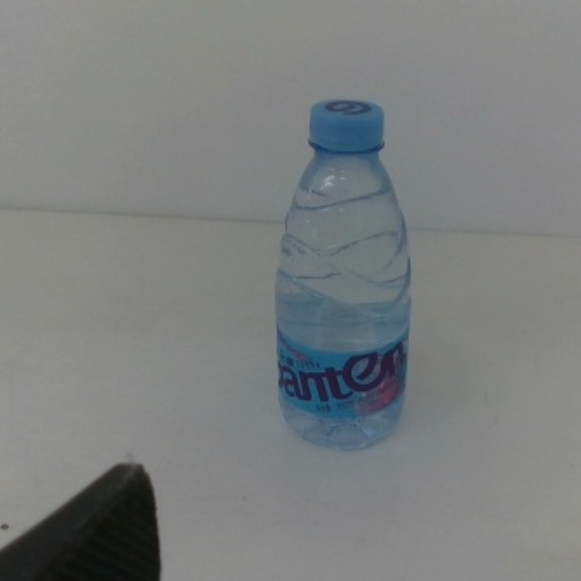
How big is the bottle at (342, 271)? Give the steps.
Real size ≈ 16.5 cm
Edges: (342, 101), (342, 447)
Size in the image = 447 - 101 = 346 px
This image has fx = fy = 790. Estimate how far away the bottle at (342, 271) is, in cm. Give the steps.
Depth = focal length × real size / size in the image = 790 × 16.5 / 346 = 37.7 cm
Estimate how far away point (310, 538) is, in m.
0.341
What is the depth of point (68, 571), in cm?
8.7
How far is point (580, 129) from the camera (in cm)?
59.7
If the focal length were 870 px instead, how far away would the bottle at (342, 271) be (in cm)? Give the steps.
Depth = focal length × real size / size in the image = 870 × 16.5 / 346 = 41.5 cm
